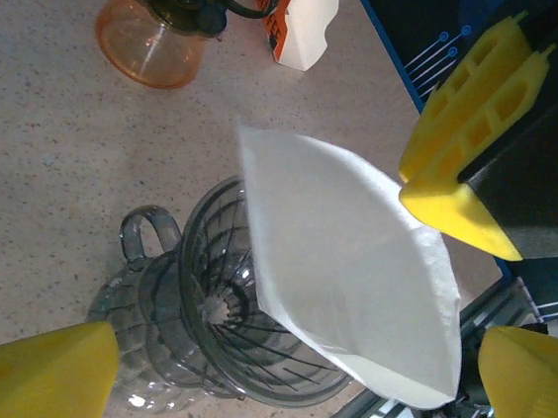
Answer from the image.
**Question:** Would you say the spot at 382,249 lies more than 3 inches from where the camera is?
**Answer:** Yes

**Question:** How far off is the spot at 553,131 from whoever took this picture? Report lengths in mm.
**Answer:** About 85 millimetres

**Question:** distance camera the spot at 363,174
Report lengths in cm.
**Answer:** About 15.7 centimetres

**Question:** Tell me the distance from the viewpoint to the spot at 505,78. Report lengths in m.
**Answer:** About 0.117 metres

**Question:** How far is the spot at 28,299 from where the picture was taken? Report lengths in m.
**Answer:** About 0.260 metres

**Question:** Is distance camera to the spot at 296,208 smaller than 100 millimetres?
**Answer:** No

